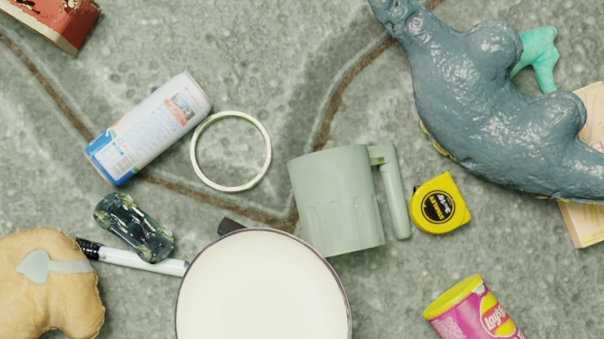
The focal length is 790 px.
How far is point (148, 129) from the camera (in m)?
0.79
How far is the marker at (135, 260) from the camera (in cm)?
82.6
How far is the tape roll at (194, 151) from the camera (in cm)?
83.2
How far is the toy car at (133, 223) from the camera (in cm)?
81.5
